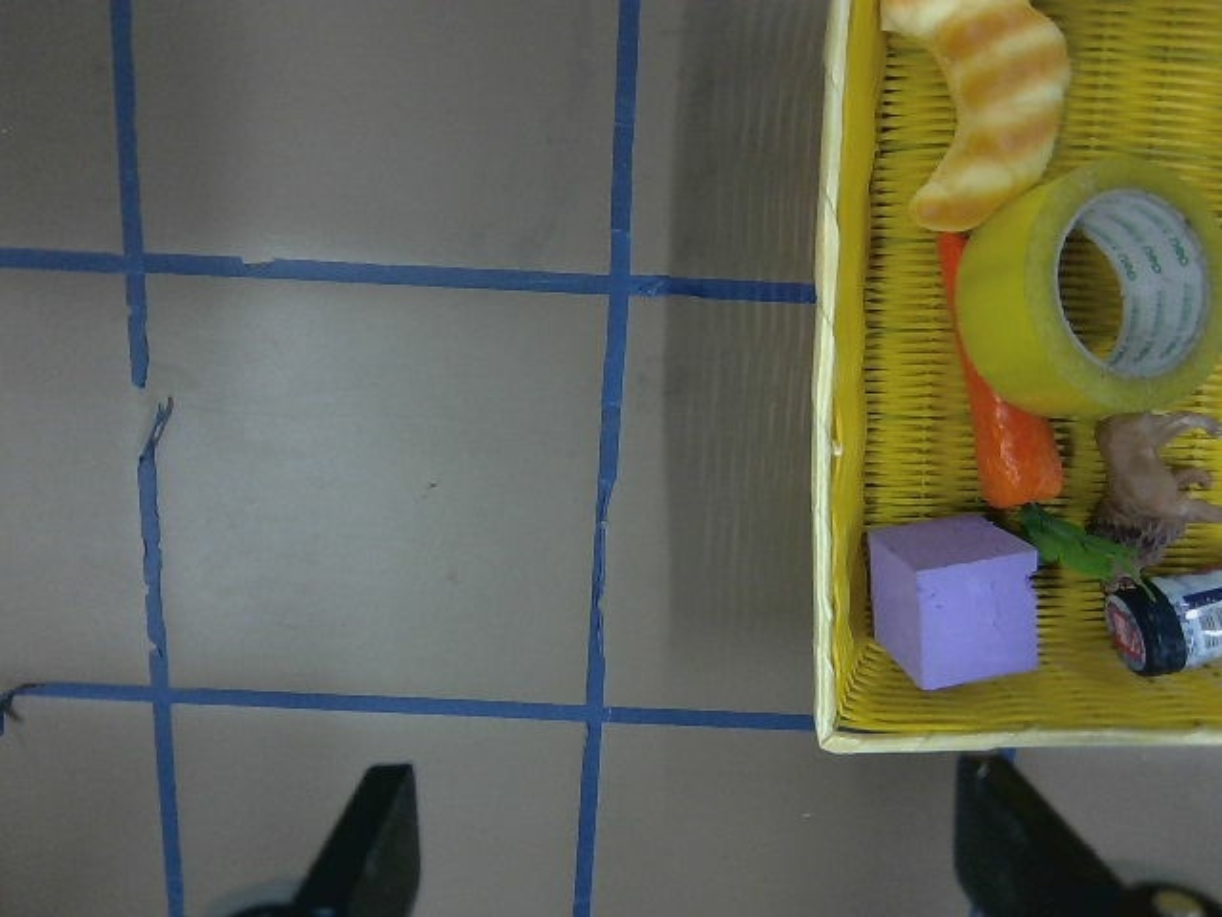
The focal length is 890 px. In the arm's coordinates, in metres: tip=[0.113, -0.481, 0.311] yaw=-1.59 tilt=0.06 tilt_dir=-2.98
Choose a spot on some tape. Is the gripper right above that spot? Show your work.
Tape: at (1142, 218)
Going straight down, the gripper lands at: (636, 478)
Error right in the image ≈ 0.227 m
Error up in the image ≈ 0.123 m
Image right, in the arm's axes = (cos(yaw), sin(yaw)) = (cos(-1.59), sin(-1.59)) = (-0.019, -1.000)
Image up, in the arm's axes = (-sin(yaw), cos(yaw)) = (1.000, -0.019)
Move = error right × image right + error up × image up = 0.227 × (-0.019, -1.000) + 0.123 × (1.000, -0.019) = (0.119, -0.229) m
Target = tip + move = (0.113, -0.481) + (0.119, -0.229) = (0.232, -0.710) m
Length of the move = √(0.119² + (-0.229)²) = 0.258 m
Lined up (within 0.02 m)? 0.258 ≥ 0.02, so no
